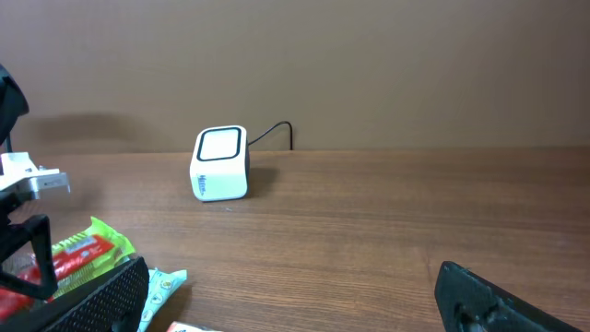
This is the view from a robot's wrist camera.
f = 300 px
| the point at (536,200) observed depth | 0.41 metres |
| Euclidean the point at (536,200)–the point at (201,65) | 0.60 metres |
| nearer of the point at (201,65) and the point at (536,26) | the point at (536,26) |
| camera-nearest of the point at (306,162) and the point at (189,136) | the point at (306,162) |
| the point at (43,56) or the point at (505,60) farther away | the point at (43,56) |
